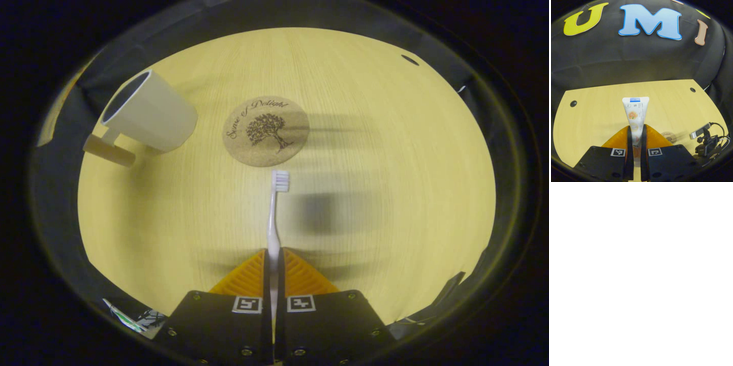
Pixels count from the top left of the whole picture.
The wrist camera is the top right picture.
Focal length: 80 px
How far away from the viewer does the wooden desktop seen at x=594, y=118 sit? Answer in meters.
Looking through the camera, the wooden desktop seen at x=594, y=118 is about 0.331 meters away.

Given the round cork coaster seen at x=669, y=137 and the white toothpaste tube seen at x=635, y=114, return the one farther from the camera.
Comparing how far the round cork coaster seen at x=669, y=137 and the white toothpaste tube seen at x=635, y=114 are from the camera, the farther is the round cork coaster.

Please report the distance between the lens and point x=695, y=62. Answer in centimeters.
From where the picture was taken, point x=695, y=62 is about 47.4 centimeters away.

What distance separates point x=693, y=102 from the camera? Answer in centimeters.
The depth of point x=693, y=102 is 45.9 centimeters.

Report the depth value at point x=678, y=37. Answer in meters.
The z-distance from the camera to point x=678, y=37 is 0.347 meters.

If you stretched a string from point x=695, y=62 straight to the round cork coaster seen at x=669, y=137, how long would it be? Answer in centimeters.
A straight line from point x=695, y=62 to the round cork coaster seen at x=669, y=137 would be 57.1 centimeters long.

